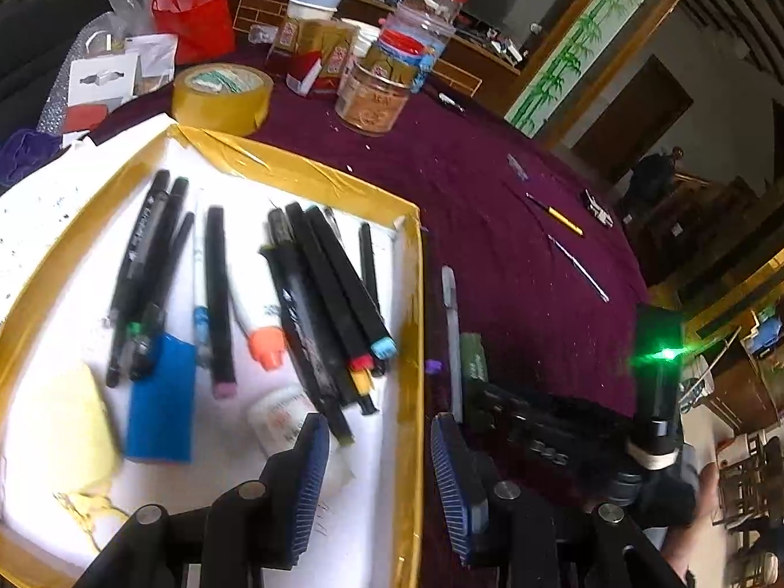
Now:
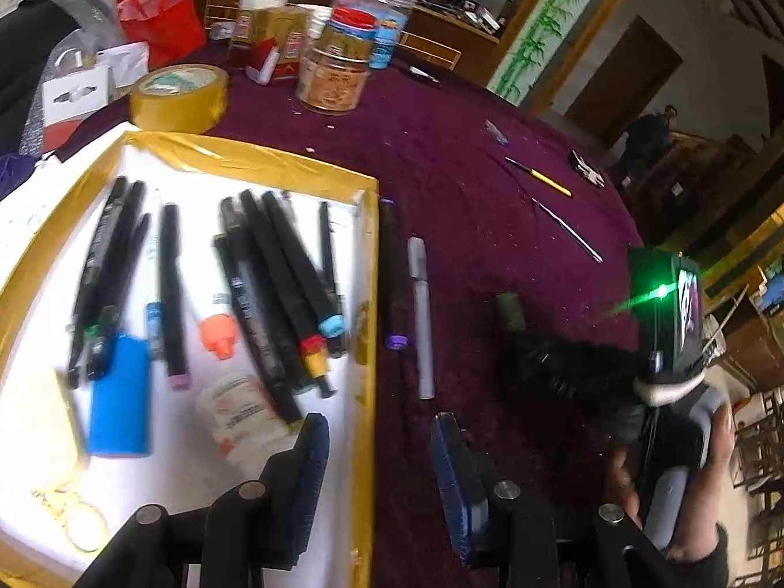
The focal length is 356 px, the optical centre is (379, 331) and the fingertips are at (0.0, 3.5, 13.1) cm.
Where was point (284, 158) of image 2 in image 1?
[331, 174]
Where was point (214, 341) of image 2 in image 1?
[264, 352]
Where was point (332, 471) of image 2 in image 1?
[371, 487]
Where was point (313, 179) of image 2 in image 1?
[357, 199]
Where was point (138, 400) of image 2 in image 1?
[181, 406]
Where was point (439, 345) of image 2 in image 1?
[467, 372]
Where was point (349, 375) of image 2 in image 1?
[389, 395]
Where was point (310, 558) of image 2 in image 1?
[348, 569]
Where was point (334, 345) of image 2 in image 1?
[380, 365]
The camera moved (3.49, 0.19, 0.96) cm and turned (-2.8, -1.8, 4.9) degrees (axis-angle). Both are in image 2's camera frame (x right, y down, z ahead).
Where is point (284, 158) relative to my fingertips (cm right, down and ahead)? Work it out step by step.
In image 1: (331, 174)
Lens distortion: too large to triangulate
Depth ≈ 25.0 cm
Right of the camera ≈ -7.5 cm
Down from the camera ≈ -13.6 cm
From the fingertips = (right, down, depth) − fingertips = (-7.5, -13.6, 25.0) − (0.0, 3.5, 13.1) = (-7.5, -17.1, 11.9) cm
Would closing now pinch that exact spot? no
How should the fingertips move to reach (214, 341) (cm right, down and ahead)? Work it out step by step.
In image 1: (264, 352)
Lens distortion: too large to triangulate
Depth ≈ 18.5 cm
Right of the camera ≈ -9.3 cm
Down from the camera ≈ 0.6 cm
From the fingertips = (right, down, depth) − fingertips = (-9.3, 0.6, 18.5) − (0.0, 3.5, 13.1) = (-9.3, -2.9, 5.4) cm
Would closing now pinch that exact spot? no
